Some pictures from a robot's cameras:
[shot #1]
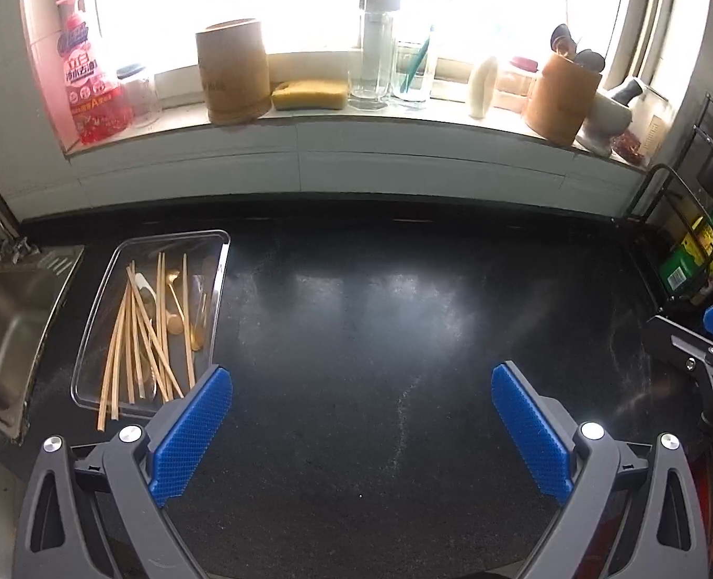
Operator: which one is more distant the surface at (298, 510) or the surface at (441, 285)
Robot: surface at (441, 285)
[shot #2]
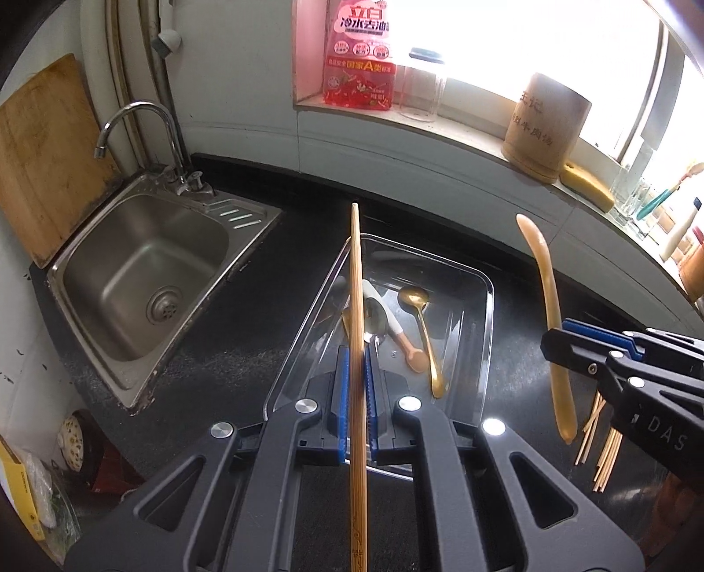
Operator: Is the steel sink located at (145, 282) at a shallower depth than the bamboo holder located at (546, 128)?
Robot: no
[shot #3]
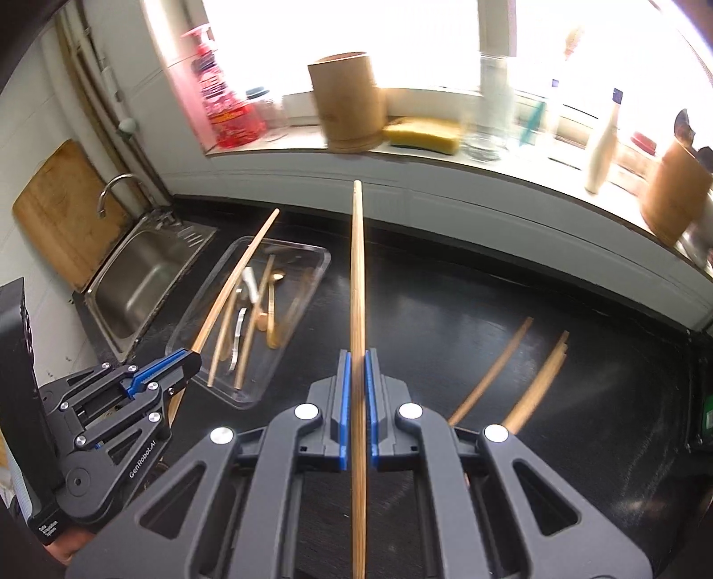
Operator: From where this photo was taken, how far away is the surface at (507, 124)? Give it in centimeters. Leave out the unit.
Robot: 26.6
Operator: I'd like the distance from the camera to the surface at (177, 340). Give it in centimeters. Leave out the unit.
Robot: 37.8
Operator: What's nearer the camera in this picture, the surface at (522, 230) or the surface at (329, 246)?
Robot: surface at (522, 230)
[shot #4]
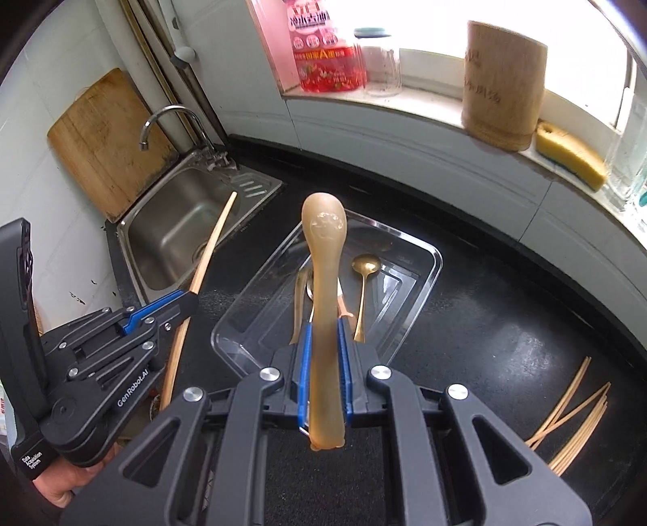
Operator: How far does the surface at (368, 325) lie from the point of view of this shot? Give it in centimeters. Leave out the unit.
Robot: 30.8
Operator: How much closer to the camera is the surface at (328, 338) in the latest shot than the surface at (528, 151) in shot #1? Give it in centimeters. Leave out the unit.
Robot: 30.2
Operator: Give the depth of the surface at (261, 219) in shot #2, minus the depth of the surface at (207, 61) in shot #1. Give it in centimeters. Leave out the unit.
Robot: 13.2
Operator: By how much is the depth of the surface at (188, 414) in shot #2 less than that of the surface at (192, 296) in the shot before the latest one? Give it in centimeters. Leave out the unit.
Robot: 23.5
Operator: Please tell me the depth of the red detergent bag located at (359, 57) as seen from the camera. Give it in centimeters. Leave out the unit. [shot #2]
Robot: 26.8
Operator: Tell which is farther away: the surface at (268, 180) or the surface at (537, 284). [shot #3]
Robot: surface at (268, 180)
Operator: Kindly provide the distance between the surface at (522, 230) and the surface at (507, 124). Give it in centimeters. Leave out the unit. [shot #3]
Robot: 15.0
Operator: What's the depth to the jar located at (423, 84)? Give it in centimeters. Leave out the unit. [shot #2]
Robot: 29.7
